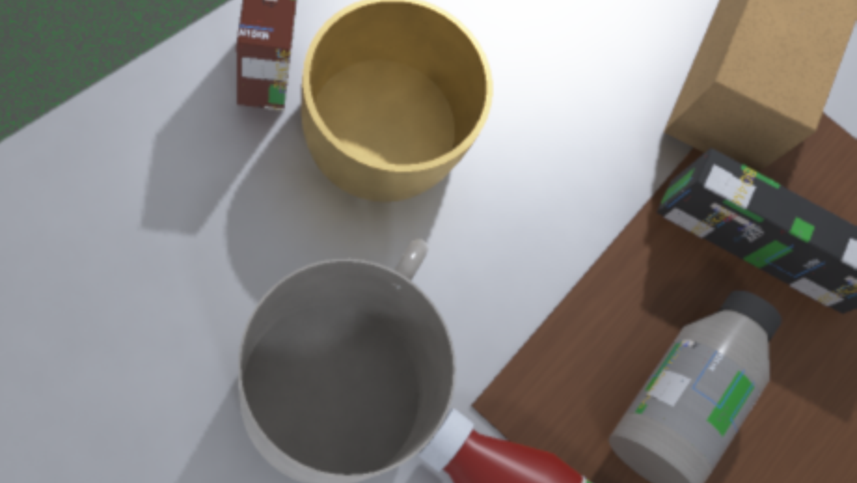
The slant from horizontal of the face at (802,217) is 0 deg.
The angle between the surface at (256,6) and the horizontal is 0 deg.
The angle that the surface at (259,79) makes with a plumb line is 0 deg.
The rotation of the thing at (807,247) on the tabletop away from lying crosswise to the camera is 28 deg.
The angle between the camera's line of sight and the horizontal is 71 deg.
